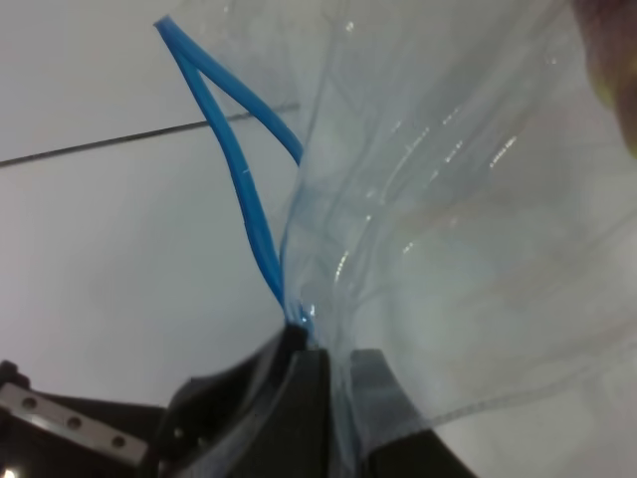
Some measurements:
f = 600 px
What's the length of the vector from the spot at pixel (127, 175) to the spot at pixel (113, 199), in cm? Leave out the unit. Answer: 3.6
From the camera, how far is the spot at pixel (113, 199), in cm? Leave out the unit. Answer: 79.6
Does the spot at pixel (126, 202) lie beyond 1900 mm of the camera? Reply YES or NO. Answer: NO
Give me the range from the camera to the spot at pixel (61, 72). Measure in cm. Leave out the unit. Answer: 73.4
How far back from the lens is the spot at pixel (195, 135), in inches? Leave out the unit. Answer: 31.5
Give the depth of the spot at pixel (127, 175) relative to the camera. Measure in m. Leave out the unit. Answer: 0.796
